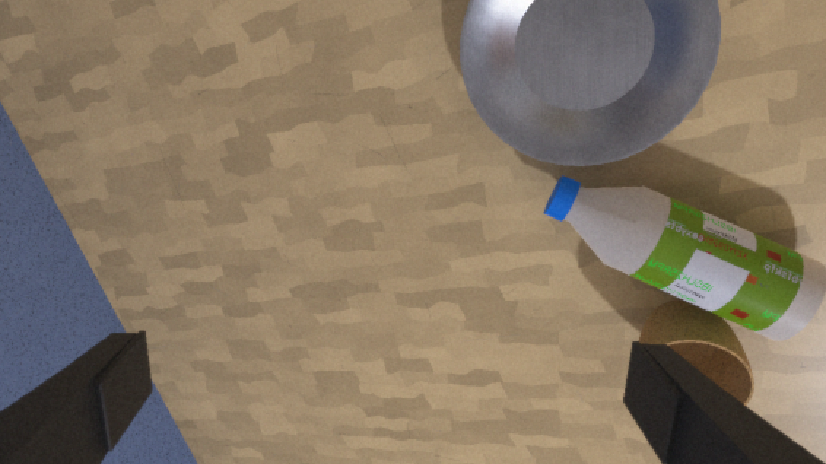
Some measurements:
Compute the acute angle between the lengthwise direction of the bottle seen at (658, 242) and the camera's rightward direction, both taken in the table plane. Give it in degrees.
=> 19
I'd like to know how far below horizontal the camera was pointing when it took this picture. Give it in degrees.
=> 57
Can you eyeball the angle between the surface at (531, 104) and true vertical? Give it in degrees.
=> 63
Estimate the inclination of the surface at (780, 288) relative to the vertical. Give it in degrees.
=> 59
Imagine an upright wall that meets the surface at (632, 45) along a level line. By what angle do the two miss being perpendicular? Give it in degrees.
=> 0
